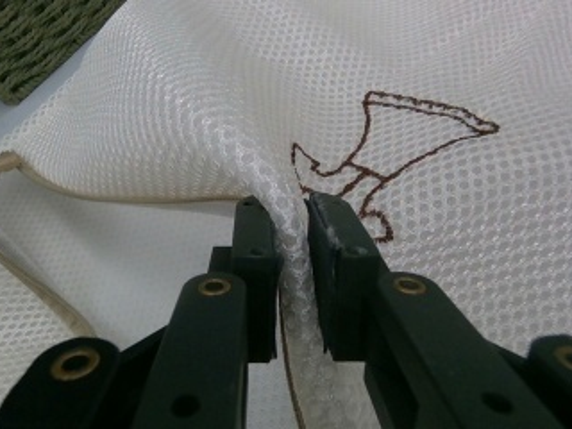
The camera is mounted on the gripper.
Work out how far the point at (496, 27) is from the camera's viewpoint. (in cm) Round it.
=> 20 cm
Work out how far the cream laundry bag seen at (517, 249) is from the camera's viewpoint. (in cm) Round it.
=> 13 cm
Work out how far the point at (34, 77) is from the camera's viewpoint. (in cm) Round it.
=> 25 cm
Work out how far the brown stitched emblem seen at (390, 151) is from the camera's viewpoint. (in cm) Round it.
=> 17 cm
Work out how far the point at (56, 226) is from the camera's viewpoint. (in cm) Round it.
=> 18 cm
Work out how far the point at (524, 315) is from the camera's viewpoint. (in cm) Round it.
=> 12 cm
